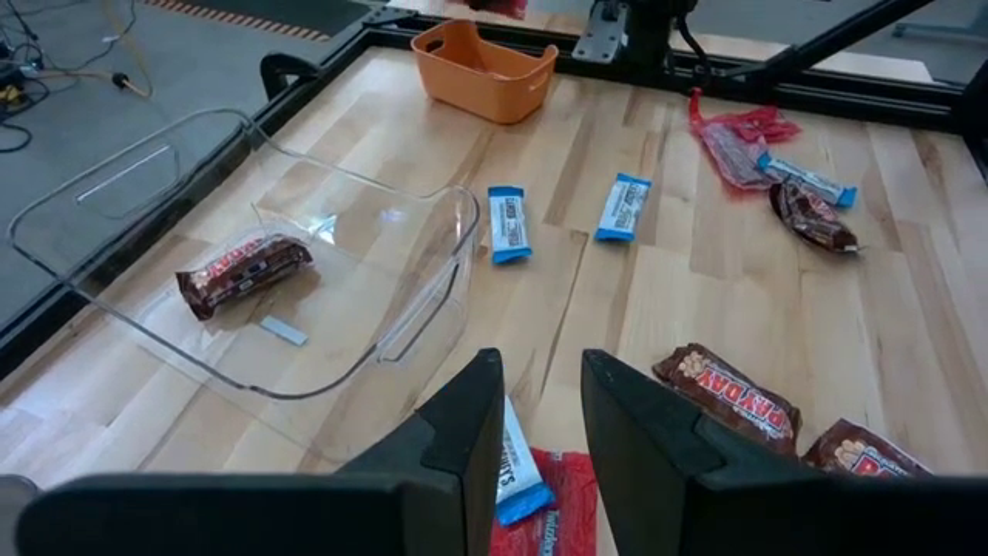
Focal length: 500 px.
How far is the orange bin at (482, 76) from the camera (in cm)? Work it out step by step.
True size ≈ 15.1 cm
Opposite edges: (415, 51), (547, 90)
Size in the image = √((547 - 415)² + (90 - 51)²) = 138 px
Depth = focal length × true size / size in the image = 500 × 15.1 / 138 = 54.7 cm
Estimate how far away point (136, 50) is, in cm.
268.9
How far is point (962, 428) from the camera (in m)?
0.323
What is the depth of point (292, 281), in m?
0.406
